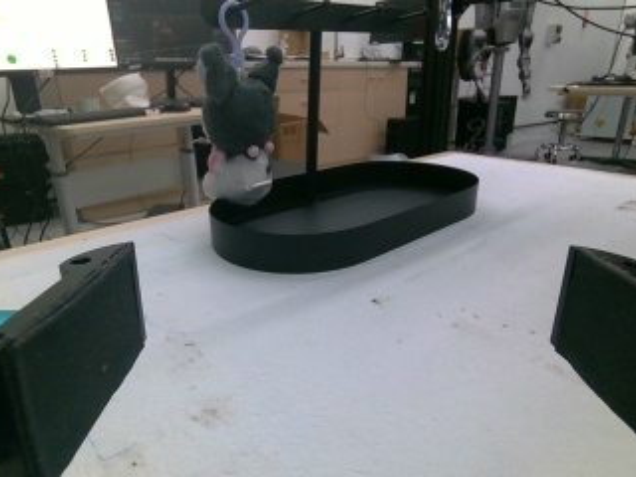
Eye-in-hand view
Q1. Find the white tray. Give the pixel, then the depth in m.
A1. No white tray in view, so I can't say.

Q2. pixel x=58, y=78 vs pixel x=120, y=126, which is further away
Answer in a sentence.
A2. That would be pixel x=58, y=78.

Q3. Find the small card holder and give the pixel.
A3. I don't see any small card holder in this image.

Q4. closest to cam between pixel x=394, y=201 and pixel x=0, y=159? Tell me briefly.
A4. Pixel x=394, y=201.

